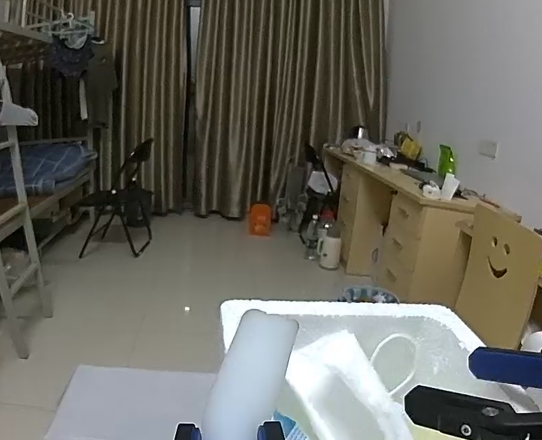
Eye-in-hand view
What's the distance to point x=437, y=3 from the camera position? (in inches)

roughly 104.8 inches

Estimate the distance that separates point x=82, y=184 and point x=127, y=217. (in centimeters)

roughly 56.6 centimeters

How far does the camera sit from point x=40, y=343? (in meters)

roughly 1.674 meters

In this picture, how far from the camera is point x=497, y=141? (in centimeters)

roughly 205.3 centimeters

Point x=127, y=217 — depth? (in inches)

roughly 126.0 inches

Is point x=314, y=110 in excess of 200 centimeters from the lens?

yes

